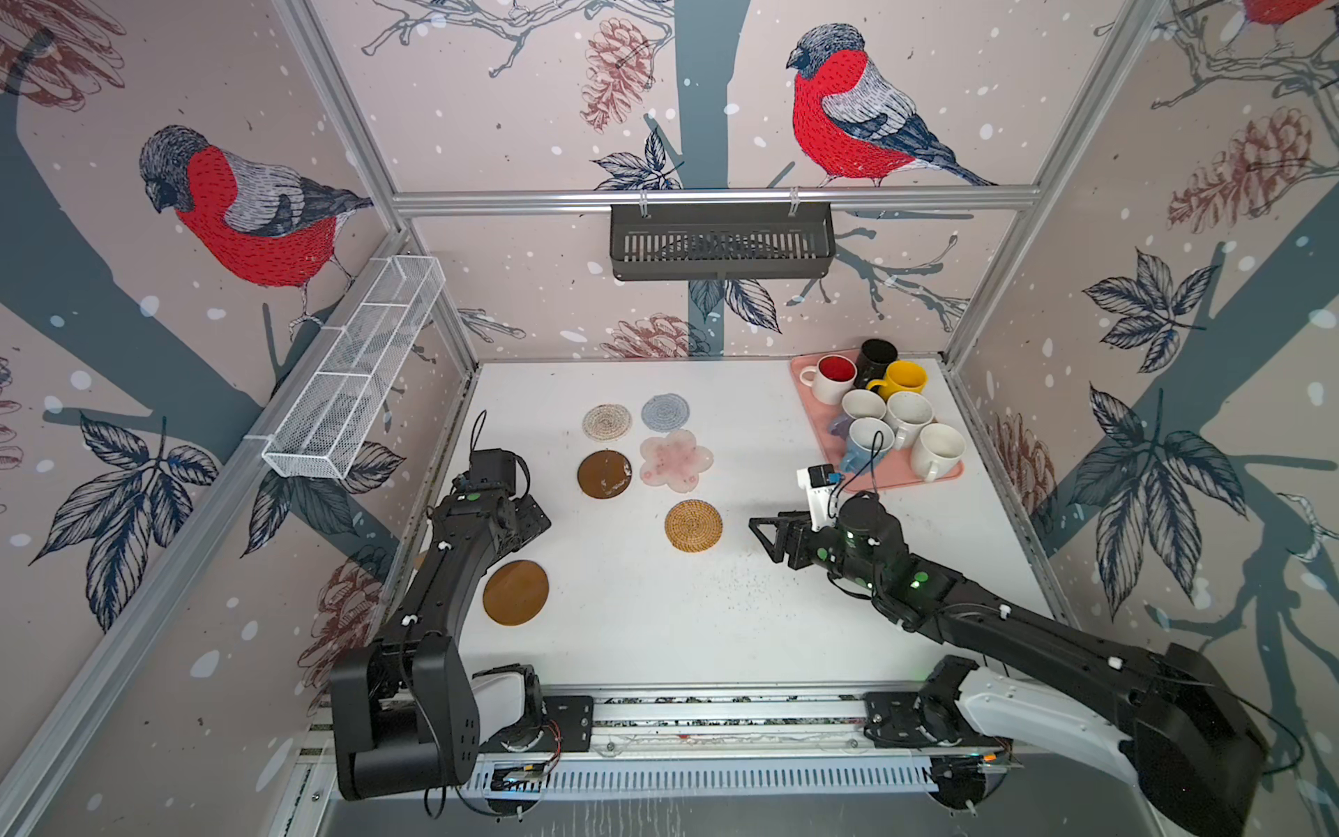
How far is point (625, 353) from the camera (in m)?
1.270
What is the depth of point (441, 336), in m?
1.167
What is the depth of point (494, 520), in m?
0.598
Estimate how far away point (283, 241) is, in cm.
72.8
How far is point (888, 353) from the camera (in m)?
1.114
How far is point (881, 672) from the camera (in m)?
0.799
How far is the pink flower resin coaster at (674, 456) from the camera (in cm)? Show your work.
Edge pixels: (640, 447), (708, 464)
Real size ~ 14.8 cm
Size in pixels = sqrt((708 - 640)**2 + (464 - 447)**2) = 70 px
Focal length ~ 510 px
Depth = focal length * real size / size in pixels = 510 * 14.8 / 70 = 107.8 cm
